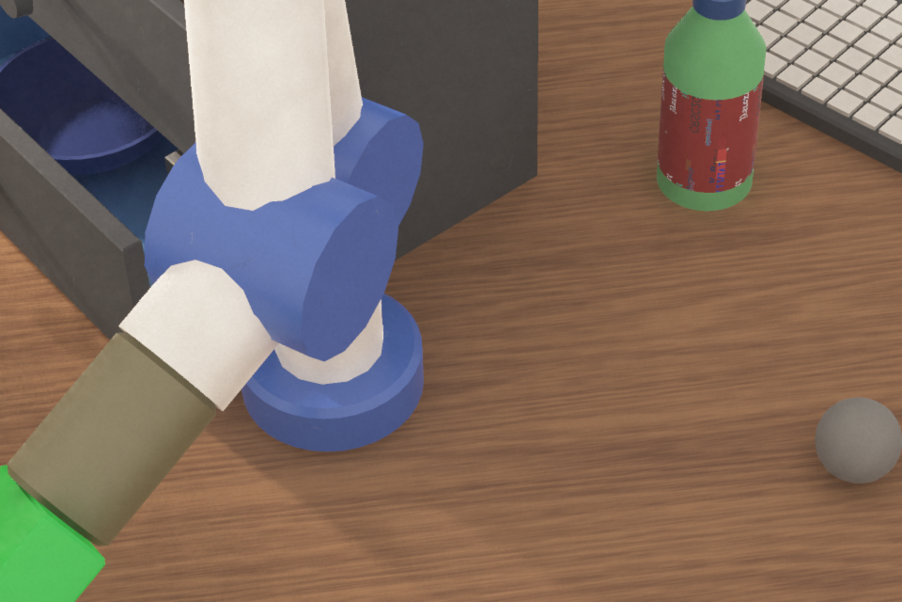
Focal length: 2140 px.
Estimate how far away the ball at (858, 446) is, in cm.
110.8
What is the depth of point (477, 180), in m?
1.263
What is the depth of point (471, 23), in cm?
117.6
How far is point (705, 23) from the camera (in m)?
1.196
